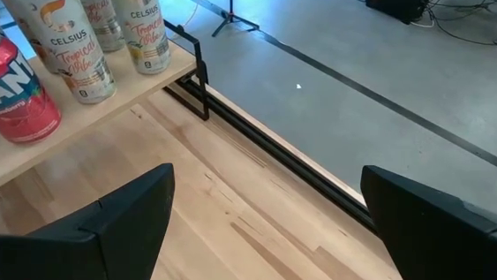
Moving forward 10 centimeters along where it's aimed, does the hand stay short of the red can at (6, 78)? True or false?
true

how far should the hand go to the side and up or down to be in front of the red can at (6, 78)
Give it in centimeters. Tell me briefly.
Approximately 24.5 centimeters left and 0.2 centimeters up.

